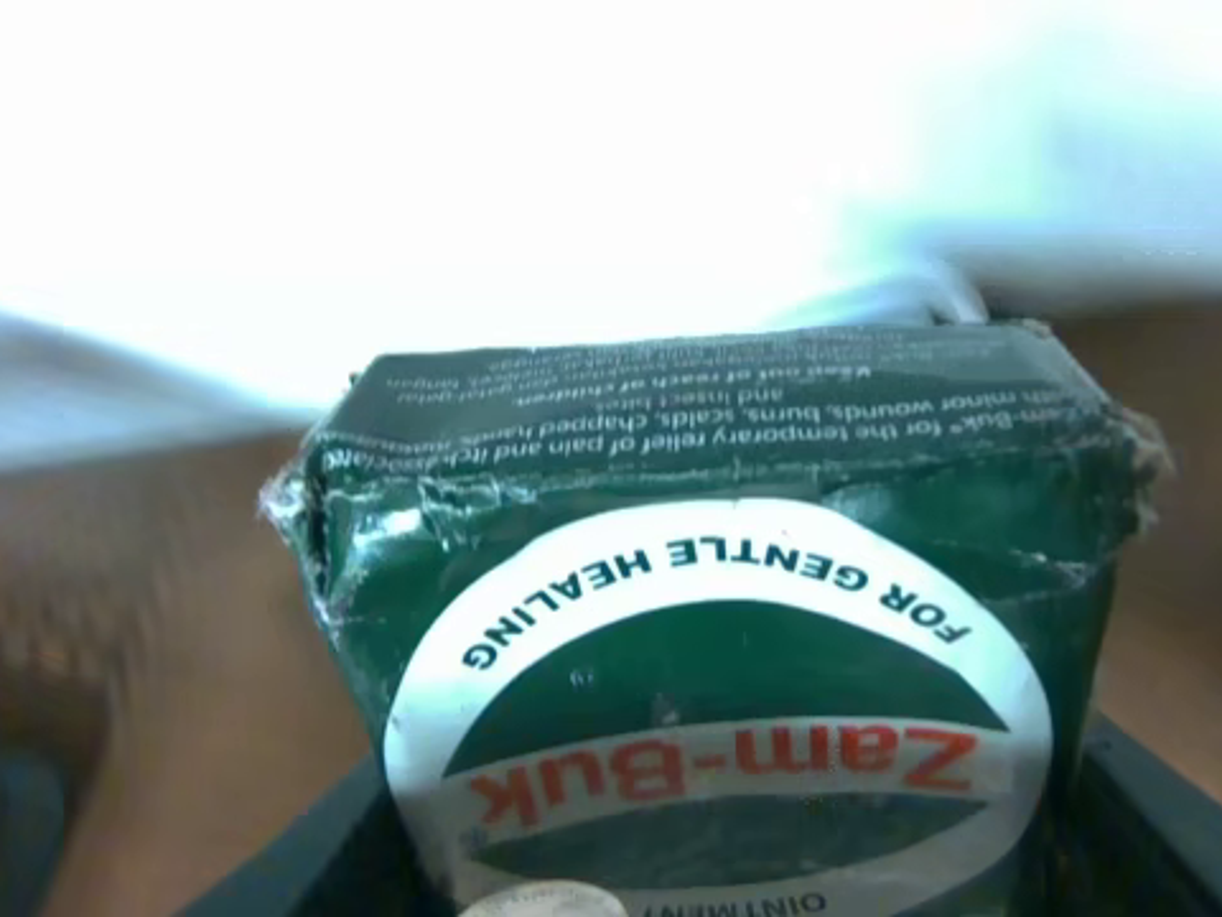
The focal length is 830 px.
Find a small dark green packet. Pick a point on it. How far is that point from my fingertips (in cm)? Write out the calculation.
Where the fingertips would meet: pixel (706, 758), depth ~ 9.5 cm
Small dark green packet: pixel (706, 564), depth ~ 6.2 cm
Forward = object depth - fingertip depth = 6.2 - 9.5 = -3.3 cm
Right of the fingertips ~ 0.0 cm
Down from the fingertips ~ -2.7 cm
Distance = sqrt(forward**2 + right**2 + down**2) = sqrt((-3.3)**2 + 0.0**2 + (-2.7)**2) = 4.3 cm
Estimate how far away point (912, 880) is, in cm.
7.1
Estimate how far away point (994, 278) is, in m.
0.30
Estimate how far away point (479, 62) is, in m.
0.24
